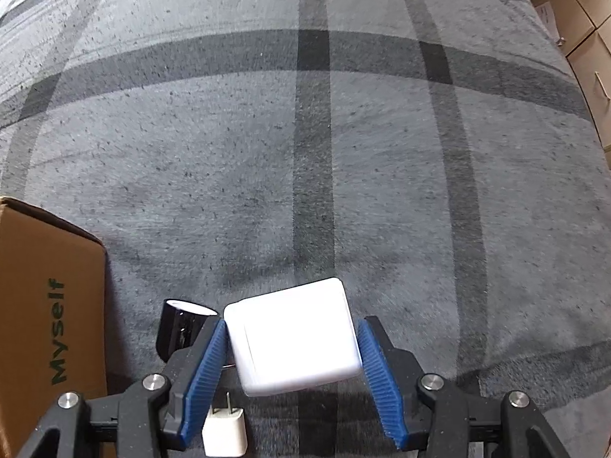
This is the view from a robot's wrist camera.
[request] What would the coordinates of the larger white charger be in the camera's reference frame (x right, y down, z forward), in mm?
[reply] [-1, 37, 115]
